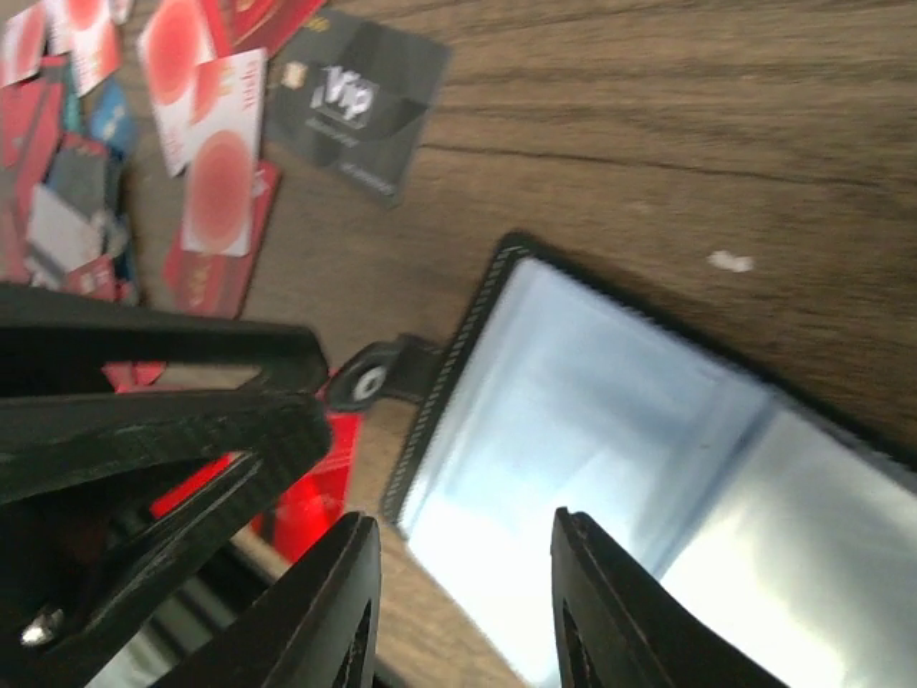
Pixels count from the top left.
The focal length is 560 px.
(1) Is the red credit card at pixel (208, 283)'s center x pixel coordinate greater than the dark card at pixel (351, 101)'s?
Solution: no
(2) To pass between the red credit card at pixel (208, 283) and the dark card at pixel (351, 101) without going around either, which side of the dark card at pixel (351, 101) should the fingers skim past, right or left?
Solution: left
